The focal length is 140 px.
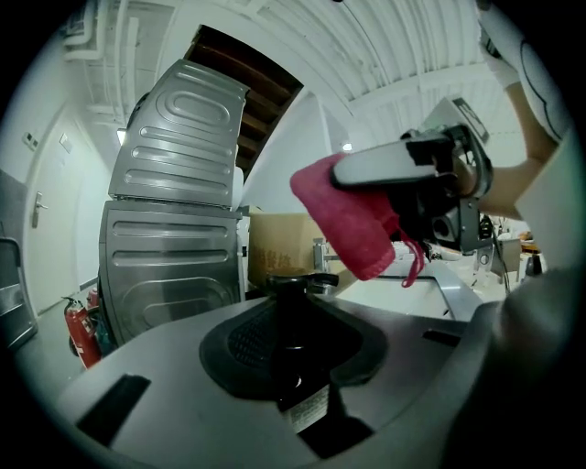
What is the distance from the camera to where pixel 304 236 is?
55.6cm

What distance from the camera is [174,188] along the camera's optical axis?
0.389 metres

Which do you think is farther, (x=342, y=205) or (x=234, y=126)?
(x=234, y=126)

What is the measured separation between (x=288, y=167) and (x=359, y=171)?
1.536 m

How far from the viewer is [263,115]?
4.553ft

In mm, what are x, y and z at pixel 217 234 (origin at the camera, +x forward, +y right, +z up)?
(497, -284, -20)

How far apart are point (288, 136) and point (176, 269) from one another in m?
1.722

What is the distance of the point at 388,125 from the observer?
1.785 m

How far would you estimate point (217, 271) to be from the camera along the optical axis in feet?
1.584

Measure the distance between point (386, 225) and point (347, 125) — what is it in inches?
91.03

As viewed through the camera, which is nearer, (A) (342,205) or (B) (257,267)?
(A) (342,205)

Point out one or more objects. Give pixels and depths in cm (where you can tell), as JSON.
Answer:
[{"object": "cloth", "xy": [352, 224], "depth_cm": 9.2}, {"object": "soap dispenser", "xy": [291, 316]}]

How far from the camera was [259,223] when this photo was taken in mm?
756

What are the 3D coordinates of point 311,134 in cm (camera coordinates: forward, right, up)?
(126.1, 21.7, 99.8)

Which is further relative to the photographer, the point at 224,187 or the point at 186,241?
the point at 224,187

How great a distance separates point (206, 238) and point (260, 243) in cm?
31.6

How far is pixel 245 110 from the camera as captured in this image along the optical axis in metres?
1.269

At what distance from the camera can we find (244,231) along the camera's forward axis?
1.062 metres
